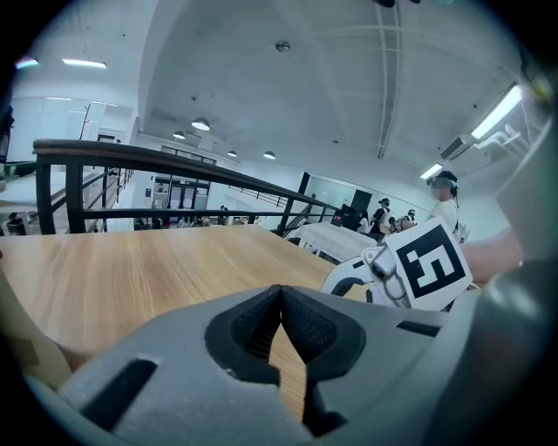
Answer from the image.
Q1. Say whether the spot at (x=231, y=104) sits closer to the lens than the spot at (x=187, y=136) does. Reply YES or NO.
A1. YES

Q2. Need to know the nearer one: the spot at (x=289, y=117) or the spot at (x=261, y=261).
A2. spot at (x=261, y=261)

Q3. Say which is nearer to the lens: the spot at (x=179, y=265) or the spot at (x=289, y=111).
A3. spot at (x=179, y=265)

